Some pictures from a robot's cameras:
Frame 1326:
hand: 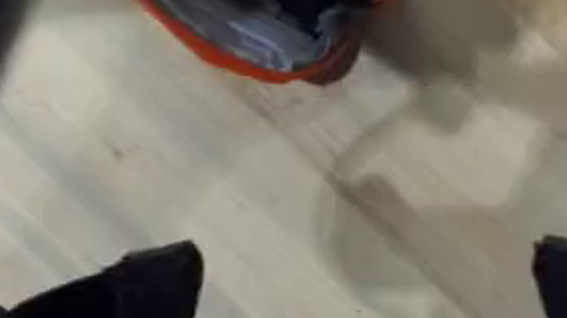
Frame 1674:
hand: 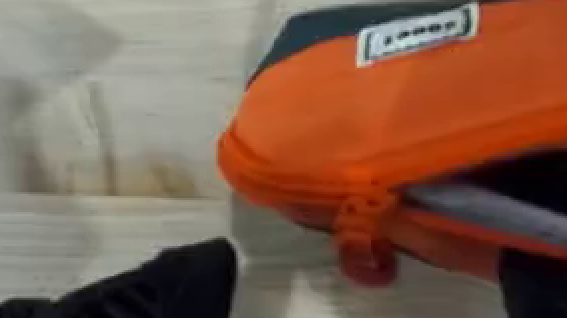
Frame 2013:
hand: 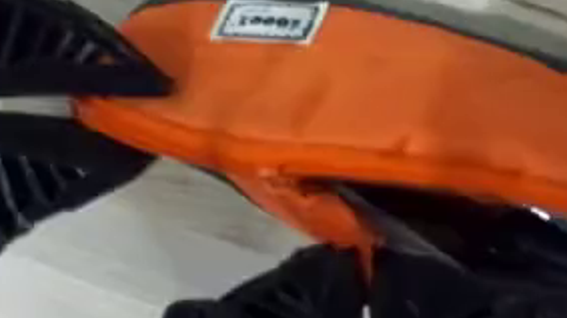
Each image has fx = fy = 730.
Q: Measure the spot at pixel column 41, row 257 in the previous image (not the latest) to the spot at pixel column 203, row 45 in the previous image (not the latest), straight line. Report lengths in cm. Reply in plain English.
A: Around 11.6 centimetres, point to point.
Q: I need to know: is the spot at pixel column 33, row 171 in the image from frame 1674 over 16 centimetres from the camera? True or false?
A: true
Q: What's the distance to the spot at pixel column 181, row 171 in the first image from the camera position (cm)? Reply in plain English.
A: About 43.4 centimetres from the camera.
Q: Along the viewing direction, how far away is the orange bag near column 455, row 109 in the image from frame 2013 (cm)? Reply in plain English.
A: Roughly 21.8 centimetres from the viewpoint.
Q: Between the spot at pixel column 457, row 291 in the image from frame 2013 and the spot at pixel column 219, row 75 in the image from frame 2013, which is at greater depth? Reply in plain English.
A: The spot at pixel column 219, row 75 in the image from frame 2013 is deeper.
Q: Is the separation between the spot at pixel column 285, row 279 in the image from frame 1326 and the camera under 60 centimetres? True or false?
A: true
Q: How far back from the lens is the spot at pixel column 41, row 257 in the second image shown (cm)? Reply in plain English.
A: I'd estimate 31.7 centimetres.
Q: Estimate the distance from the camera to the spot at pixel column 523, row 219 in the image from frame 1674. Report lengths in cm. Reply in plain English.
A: Maybe 19.1 centimetres.
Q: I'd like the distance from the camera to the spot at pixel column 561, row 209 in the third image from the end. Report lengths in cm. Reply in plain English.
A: Somewhere near 38.4 centimetres.
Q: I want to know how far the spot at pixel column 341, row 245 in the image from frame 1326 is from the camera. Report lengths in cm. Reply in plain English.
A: 41.7 centimetres or so.
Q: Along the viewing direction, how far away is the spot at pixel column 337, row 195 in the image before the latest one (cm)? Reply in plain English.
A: Approximately 20.1 centimetres.
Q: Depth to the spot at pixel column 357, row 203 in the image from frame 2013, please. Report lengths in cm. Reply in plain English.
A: 21.4 centimetres or so.
